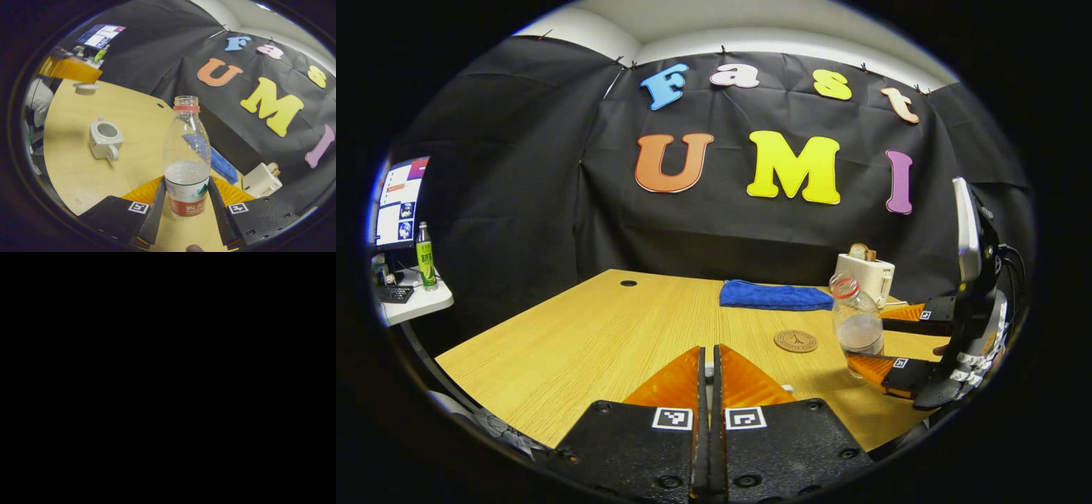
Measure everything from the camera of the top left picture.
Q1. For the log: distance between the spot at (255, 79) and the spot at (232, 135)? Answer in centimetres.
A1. The spot at (255, 79) and the spot at (232, 135) sit about 50.6 cm from each other.

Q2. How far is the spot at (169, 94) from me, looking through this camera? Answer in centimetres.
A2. Seen from the camera, the spot at (169, 94) lies at a depth of 104.6 cm.

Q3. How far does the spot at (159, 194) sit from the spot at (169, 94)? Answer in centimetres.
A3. In the real scene, the spot at (169, 94) and the spot at (159, 194) are separated by 104.3 cm, point to point.

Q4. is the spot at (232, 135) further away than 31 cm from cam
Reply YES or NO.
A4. YES

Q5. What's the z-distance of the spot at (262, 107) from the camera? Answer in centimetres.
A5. Looking through the camera, the spot at (262, 107) is about 49.0 cm away.

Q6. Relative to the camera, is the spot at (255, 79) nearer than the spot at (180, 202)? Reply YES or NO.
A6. NO

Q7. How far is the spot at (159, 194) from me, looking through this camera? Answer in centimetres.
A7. The spot at (159, 194) appears at a camera distance of 9.4 cm.

